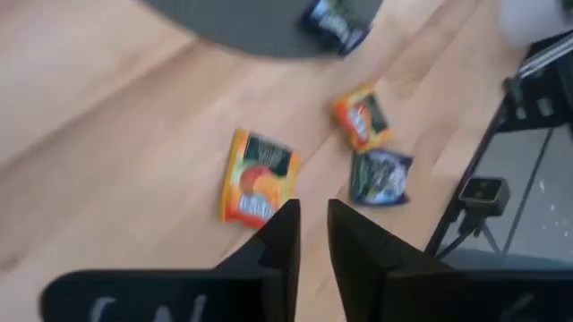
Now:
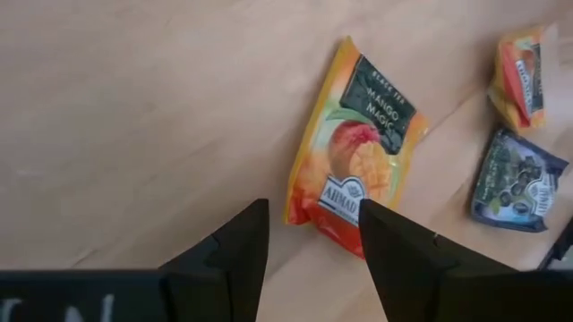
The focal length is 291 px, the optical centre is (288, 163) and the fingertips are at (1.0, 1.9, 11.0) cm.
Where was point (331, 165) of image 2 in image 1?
[243, 191]
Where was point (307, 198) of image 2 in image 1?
[232, 208]
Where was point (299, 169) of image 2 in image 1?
[227, 195]
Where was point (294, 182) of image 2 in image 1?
[225, 202]
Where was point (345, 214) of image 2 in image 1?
[256, 213]
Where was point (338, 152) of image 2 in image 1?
[245, 184]
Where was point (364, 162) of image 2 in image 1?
[262, 186]
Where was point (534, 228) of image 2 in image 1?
[400, 203]
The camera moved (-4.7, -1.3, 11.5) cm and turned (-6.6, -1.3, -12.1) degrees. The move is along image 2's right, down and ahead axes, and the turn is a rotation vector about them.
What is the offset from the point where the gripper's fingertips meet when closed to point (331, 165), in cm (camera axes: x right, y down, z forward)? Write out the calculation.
In image 1: (243, 191)
Lens distortion: small
Without the rotation = (243, 191) rotated by (6.6, 1.3, 12.1) degrees = (248, 148)
Shift in x = 248 - 331 = -83 px
Pixels from centre = 248 - 288 = -40 px
Depth = (focal length * move right - pixels from centre * move ahead) / shift = (291 * (-4.7) - (-40) * 11.5) / (-83) = (-1367.7 - (-460)) / (-83) = -907.7 / (-83) = 10.9 cm
Right of the camera = (x - centre x) * depth / focal length = (331 - 288) * 10.9 / 291 = 1.6 cm
Down from the camera = (y - centre y) * depth / focal length = (165 - 163) * 10.9 / 291 = 0.1 cm
Offset = (right, down, depth) - fingertips = (1.6, 0.1, 10.9) - (1.0, 1.9, 11.0) = (0.6, -1.8, -0.1) cm
Between the fingers? maybe
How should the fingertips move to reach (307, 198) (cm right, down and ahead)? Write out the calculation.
In image 1: (232, 208)
Lens distortion: small
Without the rotation = (232, 208) rotated by (6.6, 1.3, 12.1) degrees = (235, 162)
Shift in x = 235 - 307 = -72 px
Pixels from centre = 235 - 288 = -53 px
Depth = (focal length * move right - pixels from centre * move ahead) / shift = (291 * (-4.7) - (-53) * 11.5) / (-72) = (-1367.7 - (-609.5)) / (-72) = -758.2 / (-72) = 10.5 cm
Right of the camera = (x - centre x) * depth / focal length = (307 - 288) * 10.5 / 291 = 0.7 cm
Down from the camera = (y - centre y) * depth / focal length = (198 - 163) * 10.5 / 291 = 1.3 cm
Offset = (right, down, depth) - fingertips = (0.7, 1.3, 10.5) - (1.0, 1.9, 11.0) = (-0.3, -0.6, -0.5) cm
Between the fingers? yes
